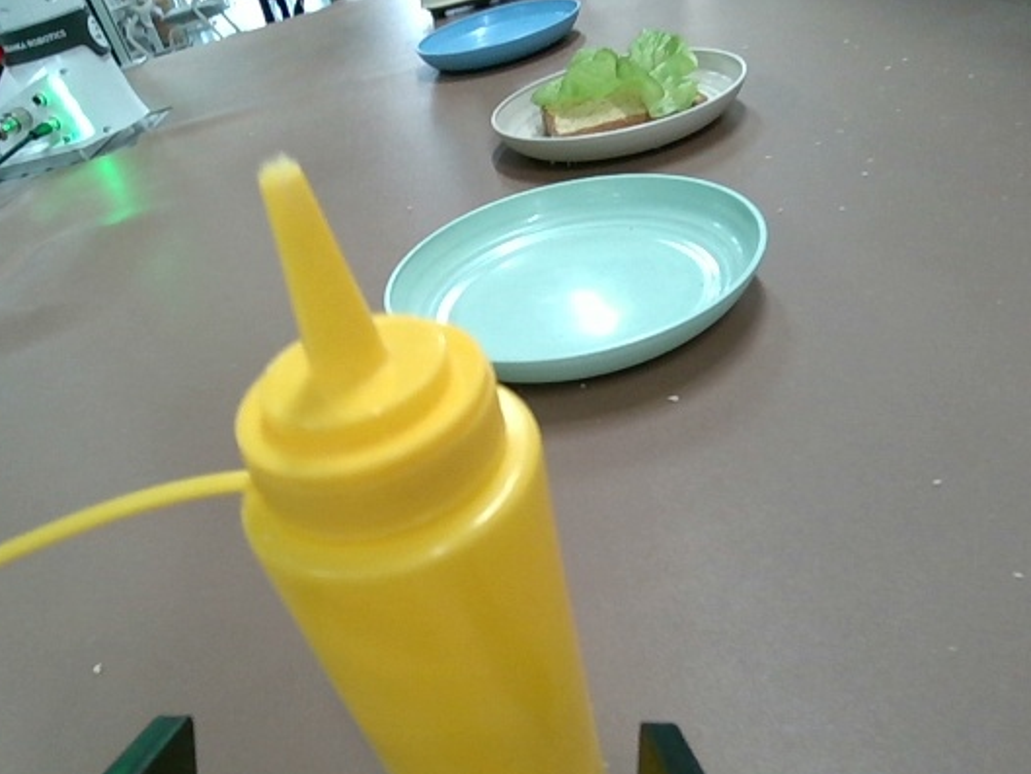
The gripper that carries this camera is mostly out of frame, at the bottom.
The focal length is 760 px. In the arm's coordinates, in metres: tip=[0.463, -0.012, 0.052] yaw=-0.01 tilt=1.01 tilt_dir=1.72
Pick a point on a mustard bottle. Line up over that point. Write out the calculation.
Mustard bottle: at (423, 636)
Spot straight below the gripper: (424, 737)
Offset right in the picture ≈ 0.019 m
Offset up in the picture ≈ -0.022 m (measured in the arm's xy plane; from this camera angle, the point appears above the landing spot)
Picture right, in the arm's axes = (cos(yaw), sin(yaw)) = (cos(-0.01), sin(-0.01)) = (1.000, -0.010)
Picture up, in the arm's axes = (-sin(yaw), cos(yaw)) = (0.010, 1.000)
Move = offset right × picture right + offset up × picture up = 0.019 × (1.000, -0.010) + (-0.022) × (0.010, 1.000) = (0.019, -0.022) m
Goal = tip + move = (0.463, -0.012) + (0.019, -0.022) = (0.482, -0.034) m
Length of the move = √(0.019² + (-0.022)²) = 0.029 m
Lined up to begin with (within 0.02 m)? 0.029 ≥ 0.02, so no
